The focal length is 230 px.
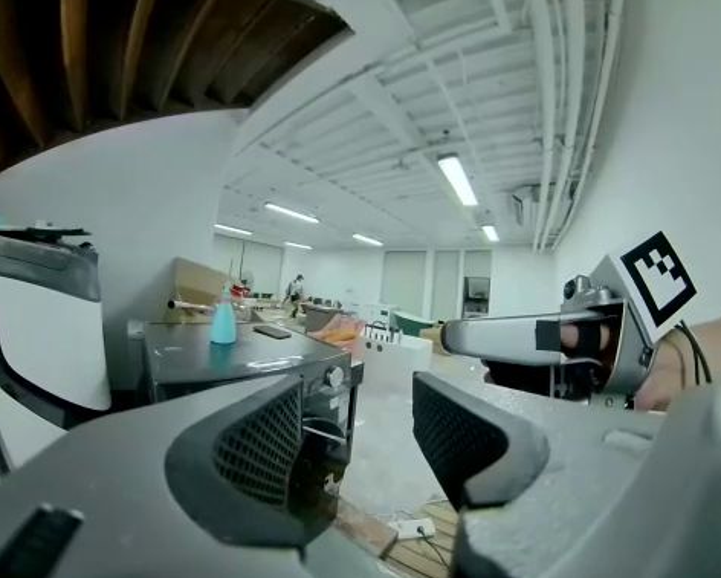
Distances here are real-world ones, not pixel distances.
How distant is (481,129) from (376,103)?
113.4 centimetres

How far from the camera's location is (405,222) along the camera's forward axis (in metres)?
4.985

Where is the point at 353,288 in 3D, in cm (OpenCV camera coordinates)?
(-18.2, -1.4, 602.6)

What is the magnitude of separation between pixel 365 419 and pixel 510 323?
8.765ft

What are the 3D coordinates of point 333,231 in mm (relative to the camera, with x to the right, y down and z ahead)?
(-672, -1418, 5551)

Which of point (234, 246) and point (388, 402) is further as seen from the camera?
point (234, 246)

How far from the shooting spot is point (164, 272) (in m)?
1.434

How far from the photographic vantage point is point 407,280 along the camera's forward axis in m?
5.843

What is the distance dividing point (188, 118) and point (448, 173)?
2399 millimetres

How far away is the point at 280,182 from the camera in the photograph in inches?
138.84

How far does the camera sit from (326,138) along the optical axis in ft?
7.330

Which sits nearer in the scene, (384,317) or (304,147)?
(304,147)

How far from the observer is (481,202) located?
3.434 meters

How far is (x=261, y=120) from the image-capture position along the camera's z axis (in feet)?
5.228

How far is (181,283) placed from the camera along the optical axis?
1404 mm

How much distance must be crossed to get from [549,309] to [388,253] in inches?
164.40

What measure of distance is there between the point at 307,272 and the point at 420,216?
11.369 feet

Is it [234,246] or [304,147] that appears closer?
[304,147]

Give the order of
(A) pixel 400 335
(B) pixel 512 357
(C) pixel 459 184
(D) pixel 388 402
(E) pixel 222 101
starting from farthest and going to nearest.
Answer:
(A) pixel 400 335 > (D) pixel 388 402 > (C) pixel 459 184 > (E) pixel 222 101 > (B) pixel 512 357

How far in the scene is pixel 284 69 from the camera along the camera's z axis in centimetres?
120.3

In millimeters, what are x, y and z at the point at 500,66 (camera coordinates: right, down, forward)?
(992, -1513, 1001)

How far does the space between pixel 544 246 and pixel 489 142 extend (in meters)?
3.696

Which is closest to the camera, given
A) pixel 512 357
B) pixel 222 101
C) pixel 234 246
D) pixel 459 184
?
pixel 512 357
